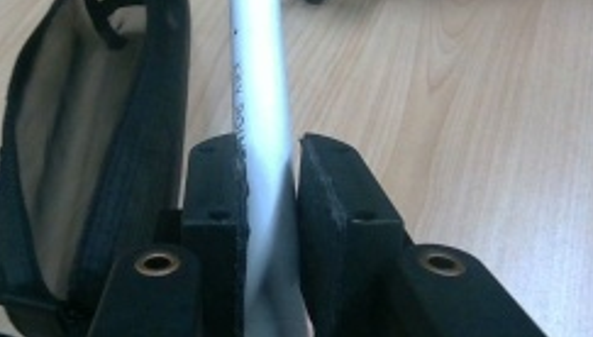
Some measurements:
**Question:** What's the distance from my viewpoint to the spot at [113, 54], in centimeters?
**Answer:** From the viewpoint of this photo, the spot at [113, 54] is 32.4 cm away.

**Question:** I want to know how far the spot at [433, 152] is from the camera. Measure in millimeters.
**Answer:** The estimated depth of the spot at [433, 152] from the camera is 290 mm.

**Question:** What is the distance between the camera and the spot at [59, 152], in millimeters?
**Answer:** The range from the camera to the spot at [59, 152] is 264 mm.

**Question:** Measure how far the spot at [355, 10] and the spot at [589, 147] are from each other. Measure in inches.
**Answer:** The distance from the spot at [355, 10] to the spot at [589, 147] is 6.1 in.

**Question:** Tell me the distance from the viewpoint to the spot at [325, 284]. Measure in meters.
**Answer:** The distance from the camera to the spot at [325, 284] is 0.083 m.

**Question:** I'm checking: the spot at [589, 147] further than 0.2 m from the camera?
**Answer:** Yes.

